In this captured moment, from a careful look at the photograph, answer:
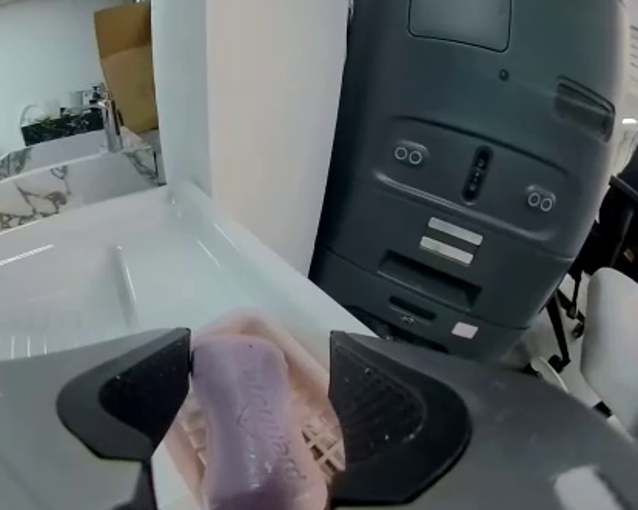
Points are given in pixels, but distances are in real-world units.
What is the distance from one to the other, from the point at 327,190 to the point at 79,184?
520 millimetres

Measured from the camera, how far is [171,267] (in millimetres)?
179

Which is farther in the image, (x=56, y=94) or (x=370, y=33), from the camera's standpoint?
(x=56, y=94)

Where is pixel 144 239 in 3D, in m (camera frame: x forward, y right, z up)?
(0.195, -0.178, 0.011)

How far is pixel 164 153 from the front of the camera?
323 millimetres

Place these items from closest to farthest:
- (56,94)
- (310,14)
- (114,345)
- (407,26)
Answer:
(114,345), (310,14), (407,26), (56,94)

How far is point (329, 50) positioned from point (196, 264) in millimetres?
339

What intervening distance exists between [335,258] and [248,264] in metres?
0.39

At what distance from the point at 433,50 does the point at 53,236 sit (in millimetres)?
568

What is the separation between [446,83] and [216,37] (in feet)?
1.07

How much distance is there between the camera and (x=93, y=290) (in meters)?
0.16

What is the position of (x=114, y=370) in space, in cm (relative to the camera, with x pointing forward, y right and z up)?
(4.5, -5.1, -3.4)

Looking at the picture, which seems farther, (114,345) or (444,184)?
(444,184)

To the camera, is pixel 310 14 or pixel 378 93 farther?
pixel 378 93

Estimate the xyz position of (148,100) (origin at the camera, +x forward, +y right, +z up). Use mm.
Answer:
(865, -893, 838)

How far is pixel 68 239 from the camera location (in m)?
0.16

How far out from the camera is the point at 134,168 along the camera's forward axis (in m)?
0.37

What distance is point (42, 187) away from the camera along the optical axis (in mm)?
222

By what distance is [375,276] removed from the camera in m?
0.52

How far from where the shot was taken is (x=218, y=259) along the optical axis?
0.19 m

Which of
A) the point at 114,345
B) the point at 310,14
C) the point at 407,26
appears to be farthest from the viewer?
the point at 407,26

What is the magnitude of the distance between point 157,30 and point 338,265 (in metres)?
0.56

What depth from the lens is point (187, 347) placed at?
0.08 metres
